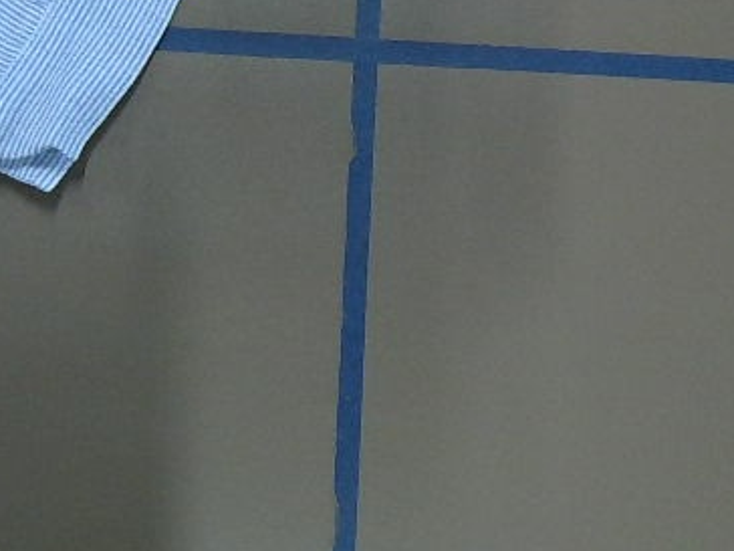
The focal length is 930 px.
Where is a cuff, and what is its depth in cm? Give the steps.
Position in the image: (101, 29)
Opposite edges: (27, 44), (120, 100)
Size in pixels = sqrt((120 - 27)^2 + (100 - 44)^2) = 109 px
Physical size ≈ 4.4 cm
Distance = focal length * physical size / size in pixels = 930 * 4.4 / 109 = 37.5 cm
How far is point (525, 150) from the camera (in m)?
0.38
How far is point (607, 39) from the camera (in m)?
0.39
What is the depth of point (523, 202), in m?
0.38
